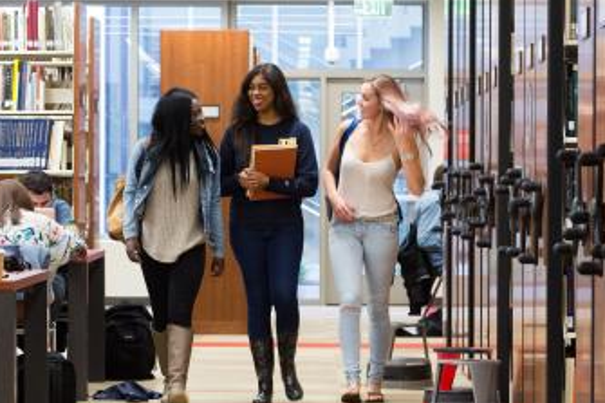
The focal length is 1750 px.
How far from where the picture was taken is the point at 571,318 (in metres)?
7.78

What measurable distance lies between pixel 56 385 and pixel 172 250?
1.18 meters

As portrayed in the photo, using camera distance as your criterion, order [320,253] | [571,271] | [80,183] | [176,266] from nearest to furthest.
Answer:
[571,271] < [176,266] < [80,183] < [320,253]

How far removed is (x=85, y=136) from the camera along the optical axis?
1205cm

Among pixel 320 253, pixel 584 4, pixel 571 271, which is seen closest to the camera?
pixel 584 4

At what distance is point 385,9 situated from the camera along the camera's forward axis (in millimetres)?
16688

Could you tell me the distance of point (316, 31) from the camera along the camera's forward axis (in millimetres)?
16955

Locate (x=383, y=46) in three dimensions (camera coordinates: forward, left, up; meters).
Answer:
(16.96, -0.79, 1.51)

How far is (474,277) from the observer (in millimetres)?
8743

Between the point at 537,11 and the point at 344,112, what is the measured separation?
1031 centimetres

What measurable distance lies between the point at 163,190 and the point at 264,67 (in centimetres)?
77

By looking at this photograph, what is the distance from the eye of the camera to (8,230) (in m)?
8.10

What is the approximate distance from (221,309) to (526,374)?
5.80 metres

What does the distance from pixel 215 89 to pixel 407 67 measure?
4.59m

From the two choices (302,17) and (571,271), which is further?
(302,17)

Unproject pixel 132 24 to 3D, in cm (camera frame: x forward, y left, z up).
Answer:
(1681, 164, 171)

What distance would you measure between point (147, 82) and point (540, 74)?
35.4 feet

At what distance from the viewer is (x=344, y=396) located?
332 inches

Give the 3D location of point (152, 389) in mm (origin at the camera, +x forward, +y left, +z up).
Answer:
(9280, 796, -997)

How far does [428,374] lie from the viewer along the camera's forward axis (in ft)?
31.2

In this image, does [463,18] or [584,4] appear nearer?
[584,4]

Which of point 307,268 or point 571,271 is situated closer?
point 571,271

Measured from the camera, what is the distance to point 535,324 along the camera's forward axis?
6.53 metres
